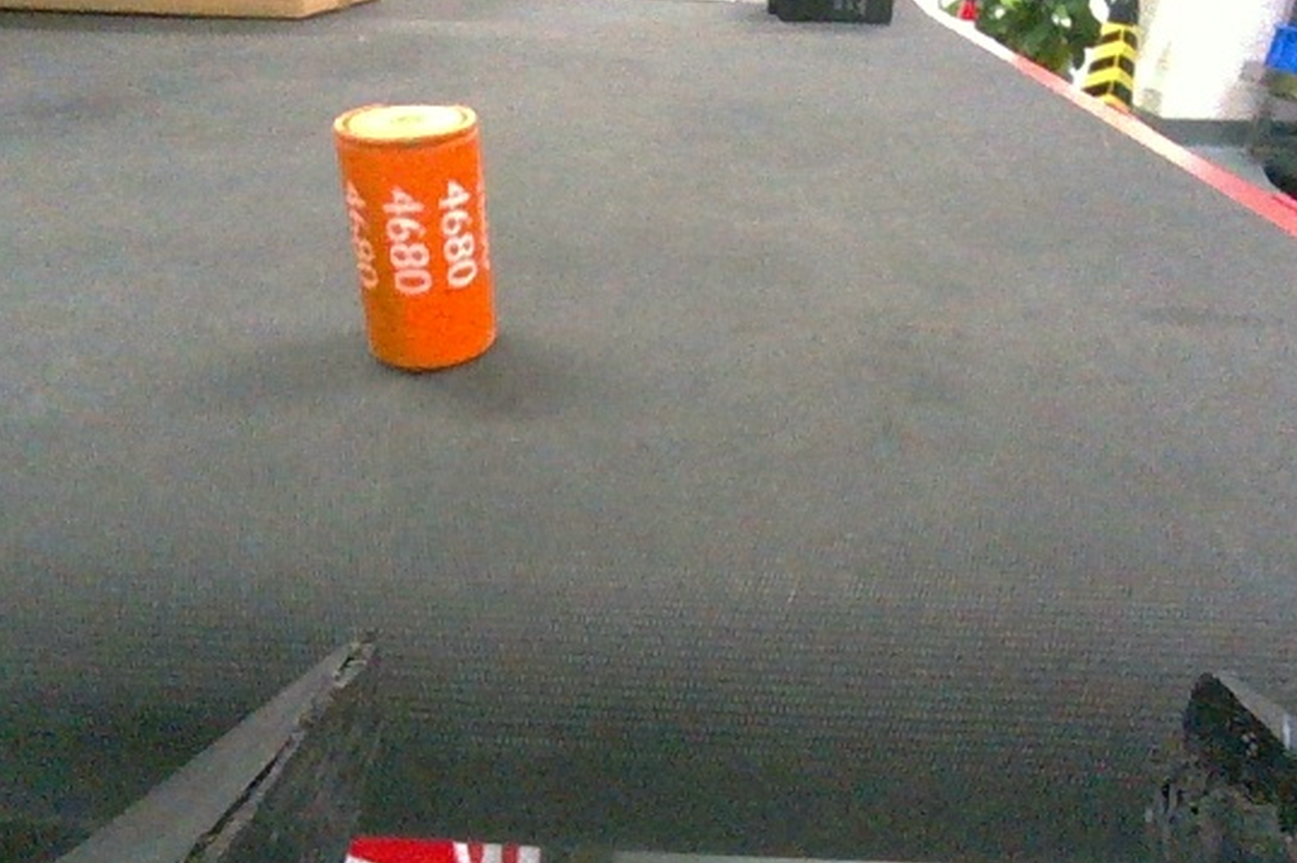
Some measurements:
the orange cap near column 418, row 232 width (real) ... 4 cm
physical length of the orange cap near column 418, row 232 ... 9 cm
